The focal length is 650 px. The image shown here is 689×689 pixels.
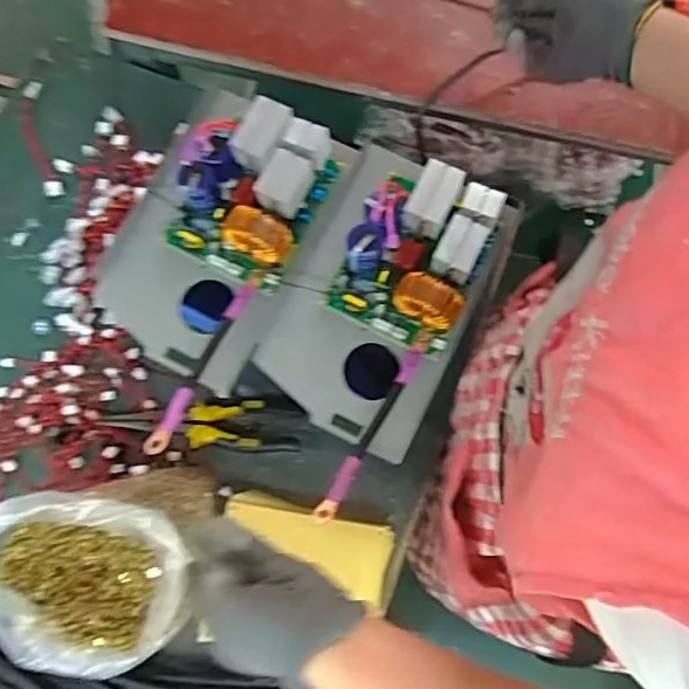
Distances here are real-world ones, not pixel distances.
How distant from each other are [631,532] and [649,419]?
0.042 m

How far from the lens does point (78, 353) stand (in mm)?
697

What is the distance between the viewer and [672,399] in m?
0.233

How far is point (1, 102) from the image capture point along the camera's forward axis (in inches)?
58.02

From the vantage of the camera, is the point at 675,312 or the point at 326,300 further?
the point at 326,300

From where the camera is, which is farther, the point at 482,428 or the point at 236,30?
the point at 236,30

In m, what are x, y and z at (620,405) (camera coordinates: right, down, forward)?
(0.109, 0.024, 0.253)

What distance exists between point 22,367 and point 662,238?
2.097 feet

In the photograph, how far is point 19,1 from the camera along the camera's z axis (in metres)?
1.657

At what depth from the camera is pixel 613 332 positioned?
0.908ft

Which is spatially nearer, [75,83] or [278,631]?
[278,631]

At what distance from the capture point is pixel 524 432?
372 millimetres

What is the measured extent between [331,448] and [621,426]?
457mm

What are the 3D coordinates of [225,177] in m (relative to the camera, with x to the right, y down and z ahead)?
(-0.114, -0.161, 0.632)

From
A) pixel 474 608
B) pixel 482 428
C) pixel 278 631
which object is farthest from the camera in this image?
pixel 474 608

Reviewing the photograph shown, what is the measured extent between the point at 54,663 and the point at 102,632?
5.7 cm

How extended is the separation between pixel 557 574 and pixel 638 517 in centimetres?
4.2

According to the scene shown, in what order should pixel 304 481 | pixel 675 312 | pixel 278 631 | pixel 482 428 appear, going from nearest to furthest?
pixel 675 312 < pixel 278 631 < pixel 482 428 < pixel 304 481

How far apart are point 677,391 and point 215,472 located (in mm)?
518

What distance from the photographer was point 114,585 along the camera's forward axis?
22.67 inches

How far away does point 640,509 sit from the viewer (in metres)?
0.229

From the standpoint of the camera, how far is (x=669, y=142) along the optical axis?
2.194 ft

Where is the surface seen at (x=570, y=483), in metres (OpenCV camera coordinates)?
(0.092, 0.056, 0.262)
